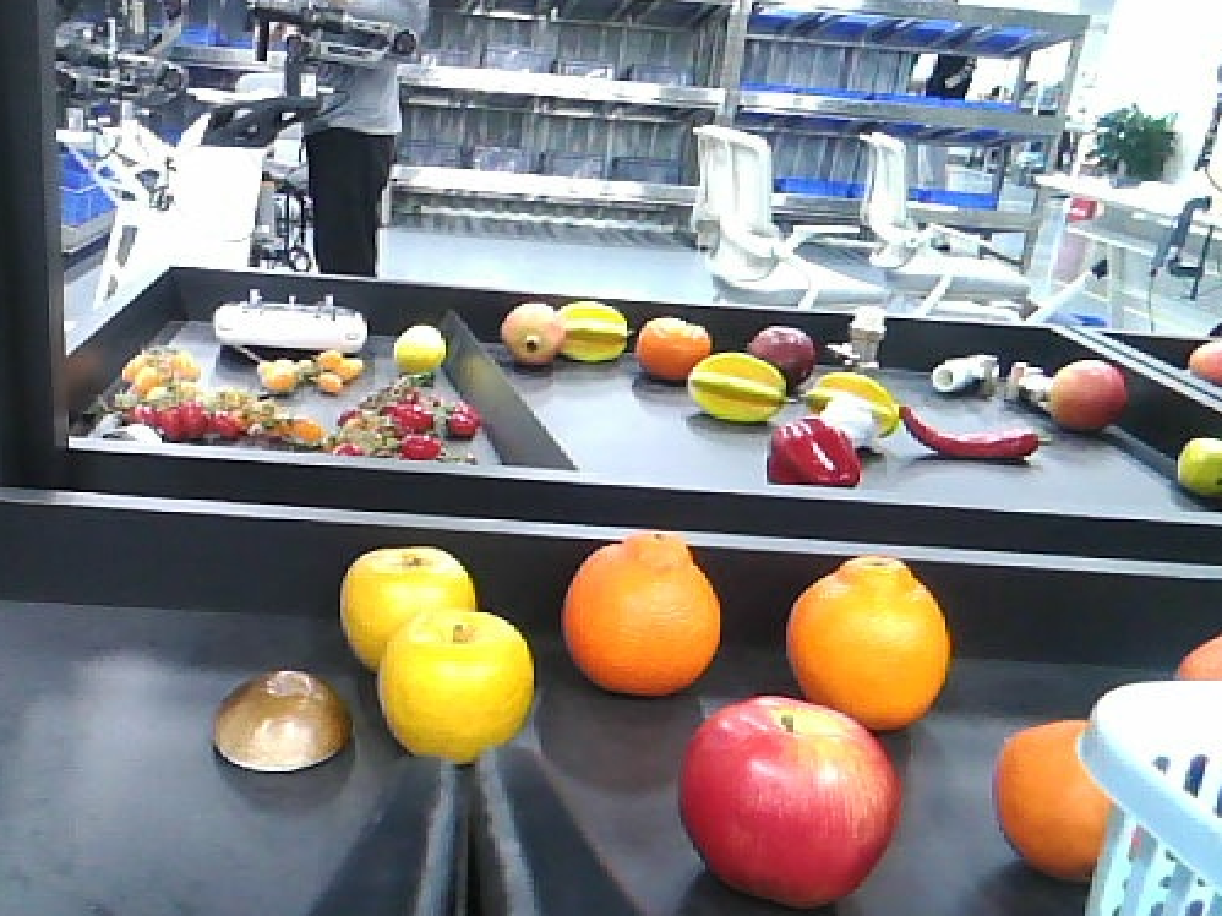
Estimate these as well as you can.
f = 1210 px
Input: If this photo were printed on clear film and viewed from the back, would the yellow round fruit at (454, 682) be on the left or right of the dark red apple at (784, 349)?
Output: Right
Input: Pulling a string tight with the yellow round fruit at (454, 682) as the anchor and the plain maroon apple at (792, 792) as the far end, which way does it stretch in the image, right or left?
Output: Right
Input: A robot must accept the correct claim about distance to the camera. Which does it accept: the yellow round fruit at (454, 682) is nearer or the dark red apple at (784, 349) is nearer?
Output: The yellow round fruit is nearer
Input: A robot must reject the incorrect claim about distance to the camera. Which does it reject: the yellow round fruit at (454, 682) is nearer or the dark red apple at (784, 349) is nearer?
Output: The dark red apple is nearer
